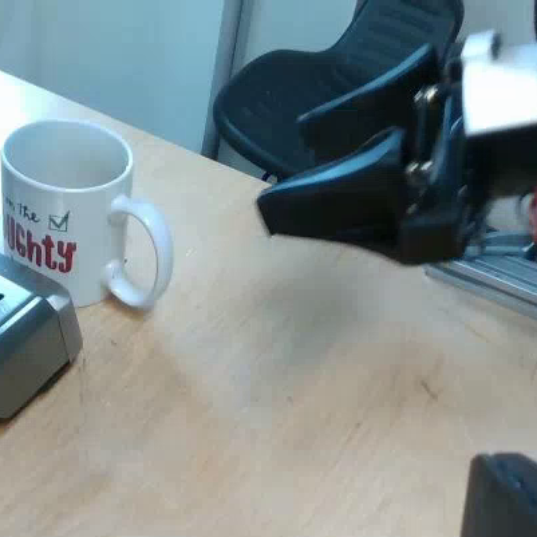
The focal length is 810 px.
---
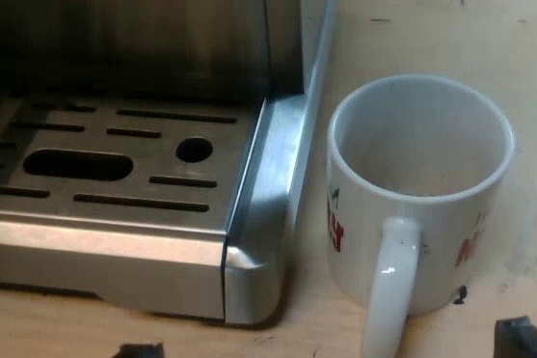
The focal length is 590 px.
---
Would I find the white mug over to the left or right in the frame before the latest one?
left
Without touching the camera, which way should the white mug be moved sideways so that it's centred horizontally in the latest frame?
left
